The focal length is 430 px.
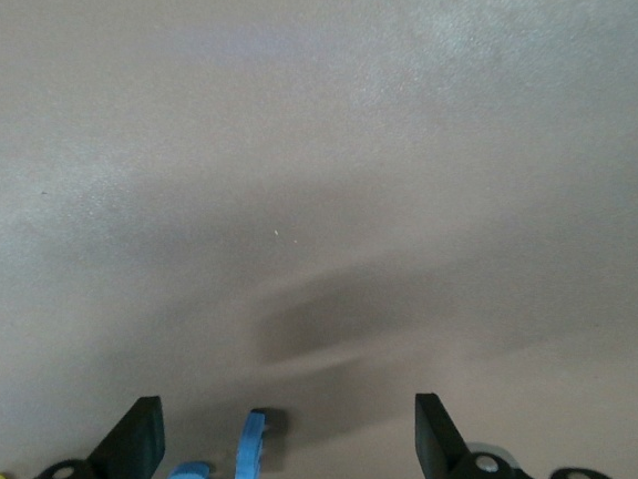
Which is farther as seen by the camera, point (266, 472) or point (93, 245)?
point (266, 472)

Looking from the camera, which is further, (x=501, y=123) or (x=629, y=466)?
(x=629, y=466)

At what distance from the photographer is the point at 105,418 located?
204mm

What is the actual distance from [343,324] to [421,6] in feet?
0.430

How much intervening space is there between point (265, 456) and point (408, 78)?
18.4cm

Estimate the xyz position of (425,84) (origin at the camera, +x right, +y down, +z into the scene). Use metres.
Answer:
(0.041, -0.060, 0.166)

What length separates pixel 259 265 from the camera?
0.184m

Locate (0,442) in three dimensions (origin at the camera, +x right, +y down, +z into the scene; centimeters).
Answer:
(-15.7, 10.1, 20.9)

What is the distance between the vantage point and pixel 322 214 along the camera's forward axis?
17.9 cm

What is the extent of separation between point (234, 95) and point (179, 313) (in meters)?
0.096

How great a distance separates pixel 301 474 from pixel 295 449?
0.015 m

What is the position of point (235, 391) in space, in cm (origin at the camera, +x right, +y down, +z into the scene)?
(-3.9, 7.1, 19.9)

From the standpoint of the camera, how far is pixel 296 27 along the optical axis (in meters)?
0.163

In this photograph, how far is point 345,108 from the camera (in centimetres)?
16.9

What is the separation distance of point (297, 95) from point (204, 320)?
0.104 metres

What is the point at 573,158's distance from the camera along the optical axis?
17.2 cm

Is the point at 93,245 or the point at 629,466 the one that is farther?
the point at 629,466

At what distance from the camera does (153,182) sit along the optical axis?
177 millimetres

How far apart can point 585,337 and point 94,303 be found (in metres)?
0.220

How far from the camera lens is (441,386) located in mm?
196

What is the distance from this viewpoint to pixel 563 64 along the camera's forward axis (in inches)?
6.44
